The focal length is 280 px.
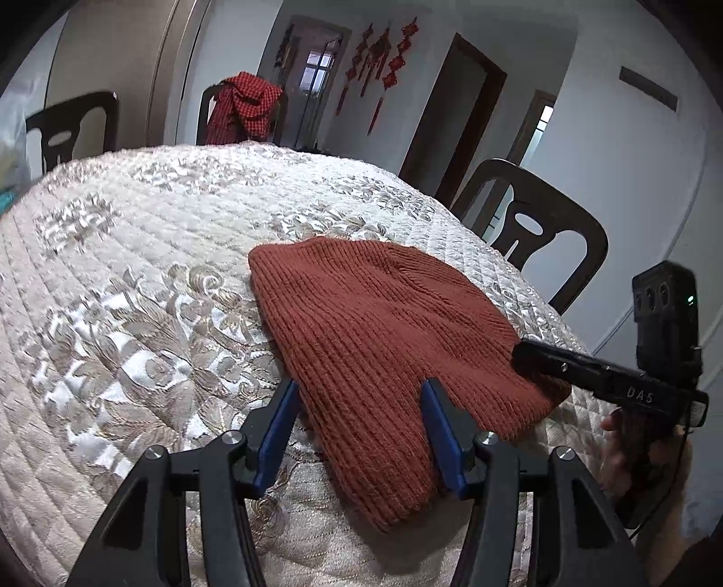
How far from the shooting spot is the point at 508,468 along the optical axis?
2.37 inches

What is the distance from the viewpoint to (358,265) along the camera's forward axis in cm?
21.5

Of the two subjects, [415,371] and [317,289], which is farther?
[317,289]

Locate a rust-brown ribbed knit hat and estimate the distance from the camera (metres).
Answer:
[384,343], 0.143 metres

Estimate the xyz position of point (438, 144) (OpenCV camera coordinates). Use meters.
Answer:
(0.878, -1.811, 2.565)

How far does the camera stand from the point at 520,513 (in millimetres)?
123

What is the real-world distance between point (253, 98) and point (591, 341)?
1961 millimetres

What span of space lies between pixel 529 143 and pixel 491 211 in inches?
34.64

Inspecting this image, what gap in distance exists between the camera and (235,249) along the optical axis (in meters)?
0.234

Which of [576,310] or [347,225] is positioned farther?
[576,310]

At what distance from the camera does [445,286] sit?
8.60 inches

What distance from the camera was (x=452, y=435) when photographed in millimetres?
80

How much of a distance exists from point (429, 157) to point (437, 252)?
285.4cm

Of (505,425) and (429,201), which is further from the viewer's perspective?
(429,201)

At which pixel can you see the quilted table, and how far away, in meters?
[135, 280], 0.169 meters

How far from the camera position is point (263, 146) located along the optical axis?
534mm

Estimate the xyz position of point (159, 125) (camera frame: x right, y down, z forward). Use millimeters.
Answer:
(-742, -694, 670)

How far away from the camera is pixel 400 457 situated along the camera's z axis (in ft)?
0.336

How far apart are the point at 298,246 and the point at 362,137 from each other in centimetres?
284.1
